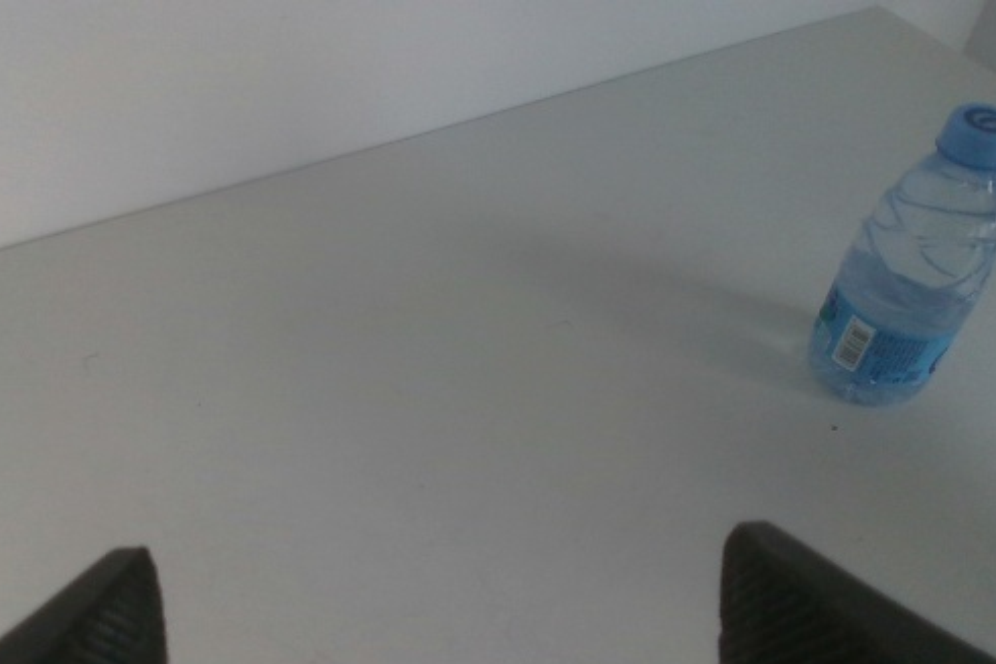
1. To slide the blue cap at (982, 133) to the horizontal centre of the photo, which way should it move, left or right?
Left.
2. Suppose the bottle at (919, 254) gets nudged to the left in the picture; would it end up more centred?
Yes.
